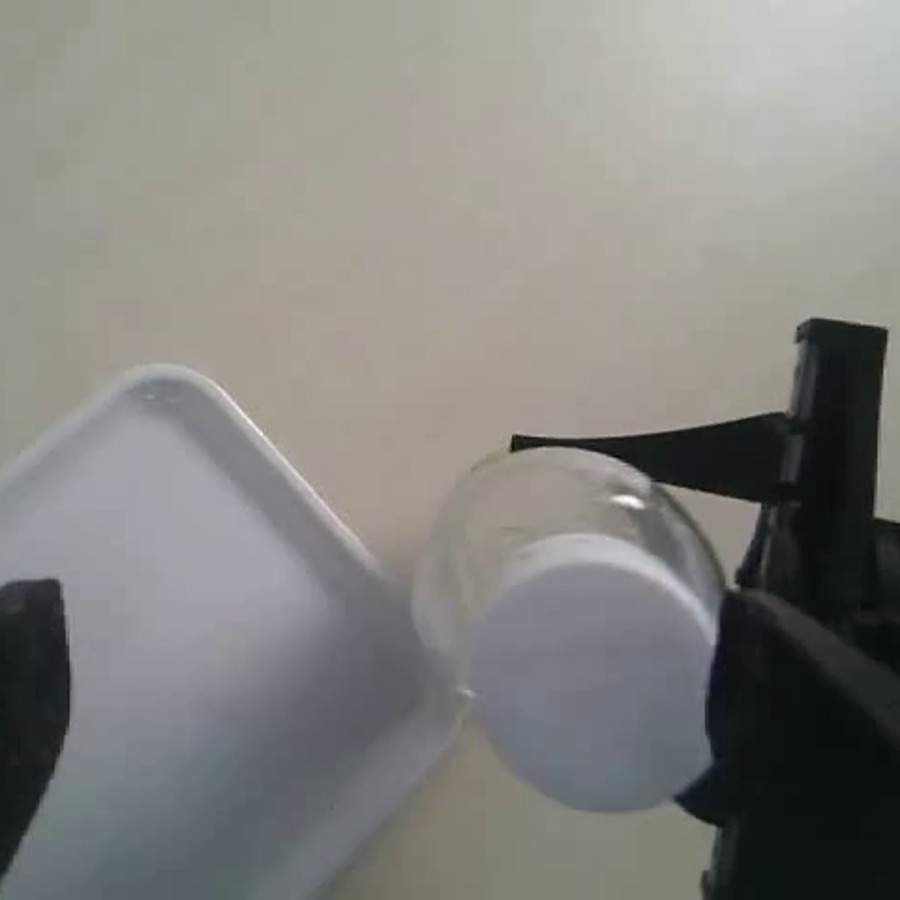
### Would a person facing the camera need to reach to their left to get the tray at 259,707?
no

### Should a planner that only sees the right half of the picture be able to grasp the tray at 259,707?
no

